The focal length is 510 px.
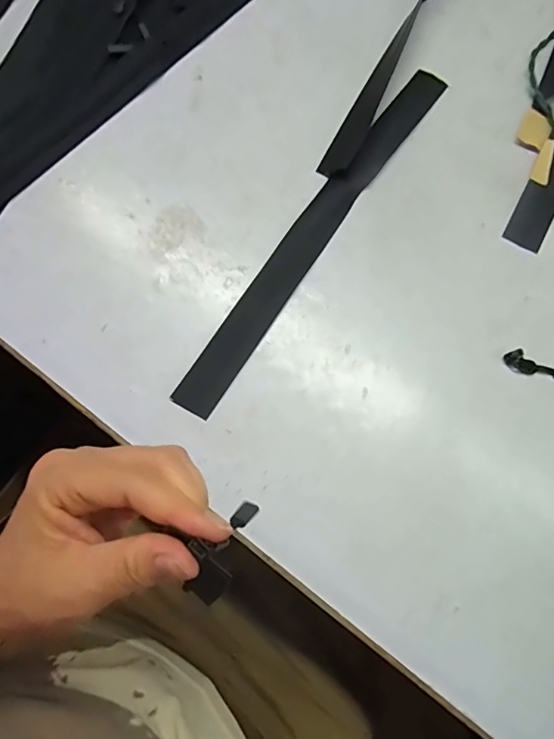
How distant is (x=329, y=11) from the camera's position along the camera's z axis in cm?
46.5

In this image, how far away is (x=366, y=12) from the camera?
466mm

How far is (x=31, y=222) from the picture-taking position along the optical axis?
1.334 ft

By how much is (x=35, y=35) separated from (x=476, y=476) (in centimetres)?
51.9

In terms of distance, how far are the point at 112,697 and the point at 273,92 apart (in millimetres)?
466

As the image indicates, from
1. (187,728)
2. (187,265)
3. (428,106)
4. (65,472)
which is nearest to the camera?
(65,472)

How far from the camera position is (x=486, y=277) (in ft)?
1.299

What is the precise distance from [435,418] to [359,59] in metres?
0.322

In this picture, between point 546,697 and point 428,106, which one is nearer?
point 546,697

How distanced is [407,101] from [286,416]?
0.954 feet

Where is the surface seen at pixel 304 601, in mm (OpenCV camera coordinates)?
(25, 206, 455)

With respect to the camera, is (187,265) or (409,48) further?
(409,48)

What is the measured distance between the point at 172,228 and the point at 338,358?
0.167 metres

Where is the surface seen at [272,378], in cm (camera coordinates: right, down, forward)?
(-0.3, 0.7, 37.5)

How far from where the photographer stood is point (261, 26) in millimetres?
460

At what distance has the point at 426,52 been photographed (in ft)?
1.463

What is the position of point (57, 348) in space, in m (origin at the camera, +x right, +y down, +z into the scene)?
(-0.161, -0.016, 0.378)

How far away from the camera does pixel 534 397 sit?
1.221ft

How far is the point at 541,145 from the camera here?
41.9cm

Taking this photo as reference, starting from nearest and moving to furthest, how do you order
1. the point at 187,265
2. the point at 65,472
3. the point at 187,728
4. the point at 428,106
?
1. the point at 65,472
2. the point at 187,728
3. the point at 187,265
4. the point at 428,106

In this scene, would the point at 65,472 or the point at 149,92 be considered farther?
the point at 149,92

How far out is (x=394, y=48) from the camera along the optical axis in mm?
451

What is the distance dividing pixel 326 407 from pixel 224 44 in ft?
1.106
